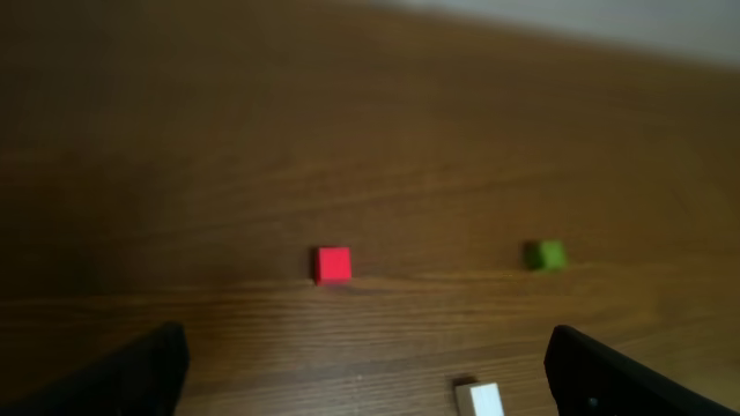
Query: the pink-red cube located at 332,265, width
(in cm)
Result: Close to 2.9cm.
Query: the depth at the white cube located at 480,398? (in cm)
Result: About 31.2cm.
Query: Which is farther away in this picture, the pink-red cube located at 332,265 or the green cube located at 545,254?
Result: the green cube
